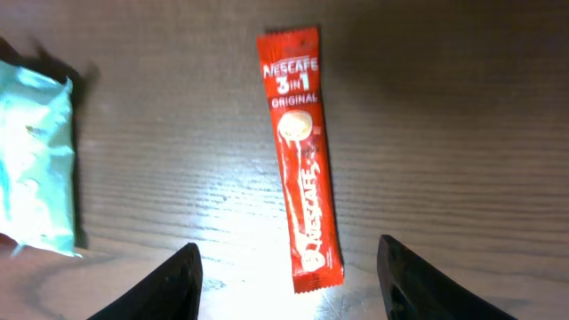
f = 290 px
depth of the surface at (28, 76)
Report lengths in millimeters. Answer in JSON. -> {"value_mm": 166}
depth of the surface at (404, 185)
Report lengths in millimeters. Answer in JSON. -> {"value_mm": 171}
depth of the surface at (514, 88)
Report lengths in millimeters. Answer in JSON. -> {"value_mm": 152}
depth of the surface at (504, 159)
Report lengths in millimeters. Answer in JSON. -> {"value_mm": 160}
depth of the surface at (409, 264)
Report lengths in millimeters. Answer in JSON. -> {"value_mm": 73}
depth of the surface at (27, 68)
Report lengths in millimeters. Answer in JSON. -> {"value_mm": 166}
